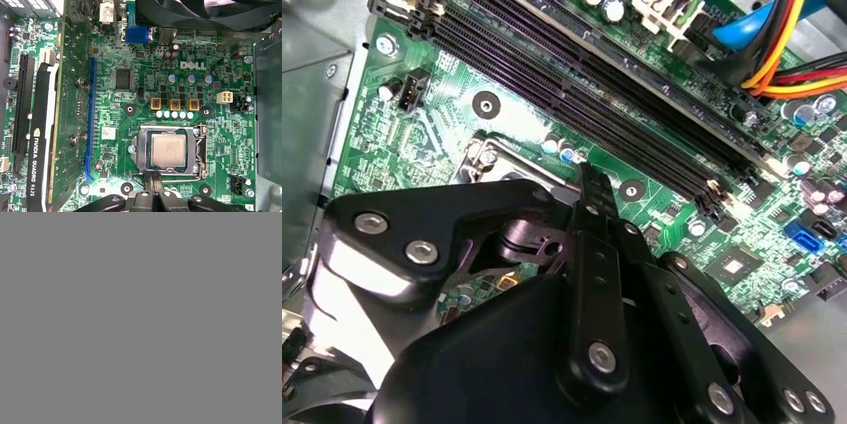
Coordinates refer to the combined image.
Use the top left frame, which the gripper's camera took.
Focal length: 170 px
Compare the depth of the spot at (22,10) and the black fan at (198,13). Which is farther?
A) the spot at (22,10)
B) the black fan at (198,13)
A)
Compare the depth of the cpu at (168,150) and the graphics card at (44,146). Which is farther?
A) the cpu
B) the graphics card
A)
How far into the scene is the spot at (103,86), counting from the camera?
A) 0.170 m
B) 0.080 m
A)
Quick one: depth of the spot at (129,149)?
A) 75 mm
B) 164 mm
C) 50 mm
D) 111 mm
B)
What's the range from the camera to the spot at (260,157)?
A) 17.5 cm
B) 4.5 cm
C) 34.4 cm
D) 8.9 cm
A)
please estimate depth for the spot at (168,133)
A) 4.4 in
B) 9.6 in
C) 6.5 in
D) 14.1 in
C)
